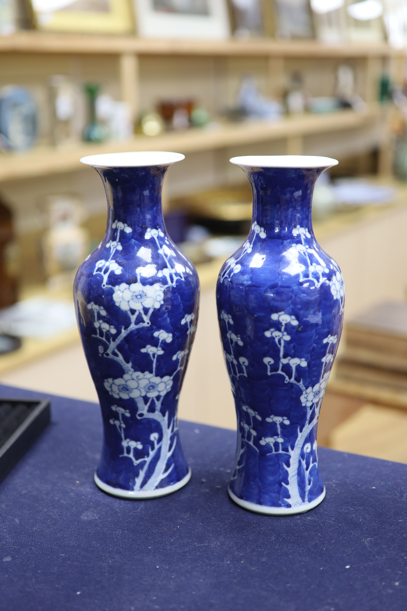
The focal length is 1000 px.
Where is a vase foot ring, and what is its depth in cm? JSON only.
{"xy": [276, 509], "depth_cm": 89.6}
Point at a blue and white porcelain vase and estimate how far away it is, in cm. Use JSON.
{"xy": [280, 336], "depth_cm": 84.2}
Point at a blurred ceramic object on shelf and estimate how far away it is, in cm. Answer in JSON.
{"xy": [64, 240], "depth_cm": 180.7}
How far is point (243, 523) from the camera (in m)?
0.885
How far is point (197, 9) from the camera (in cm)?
219.1
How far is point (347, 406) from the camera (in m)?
1.590
